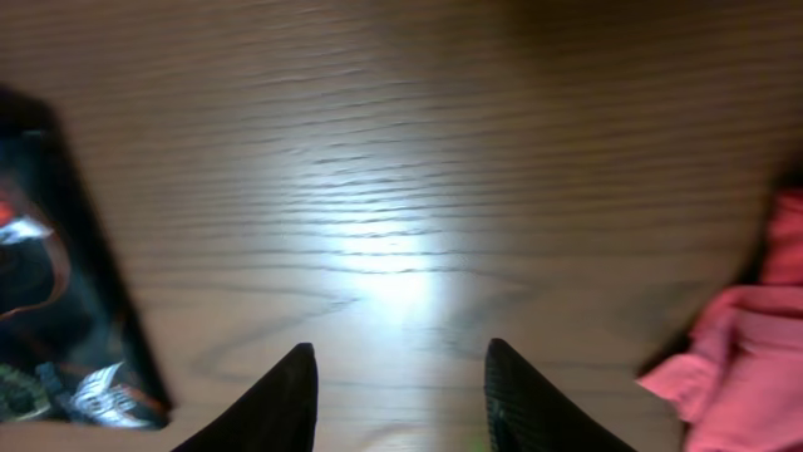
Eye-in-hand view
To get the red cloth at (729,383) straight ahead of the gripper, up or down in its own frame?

Down.

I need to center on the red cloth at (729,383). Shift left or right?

right

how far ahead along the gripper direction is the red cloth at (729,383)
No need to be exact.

Approx. 0.07 m.

